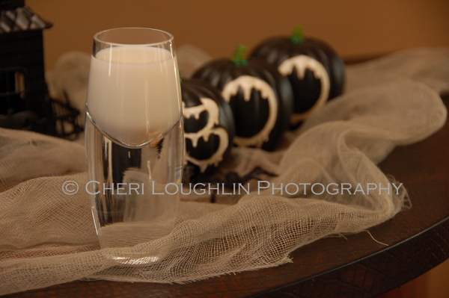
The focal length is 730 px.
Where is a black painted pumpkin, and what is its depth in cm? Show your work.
Position in the image: (252, 98)
Edge pixels: (227, 59), (278, 139)
Size in the image = √((278 - 227)² + (139 - 59)²) = 95 px
Physical size ≈ 5.8 cm
Distance = focal length · physical size / size in the image = 730 · 5.8 / 95 = 44.6 cm
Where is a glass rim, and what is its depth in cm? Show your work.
Position in the image: (140, 28)
Edge pixels: (93, 36), (173, 36)
Size in the image = 173 - 93 = 80 px
Physical size ≈ 3.5 cm
Distance = focal length · physical size / size in the image = 730 · 3.5 / 80 = 31.9 cm
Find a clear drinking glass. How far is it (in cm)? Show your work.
Position in the image: (133, 135)
Edge pixels: (133, 244), (135, 28)
Size in the image = √((135 - 133)² + (244 - 28)²) = 216 px
Physical size ≈ 9.7 cm
Distance = focal length · physical size / size in the image = 730 · 9.7 / 216 = 32.8 cm
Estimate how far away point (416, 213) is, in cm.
37.0
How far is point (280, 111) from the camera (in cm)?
44.6
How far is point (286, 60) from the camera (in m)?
0.477
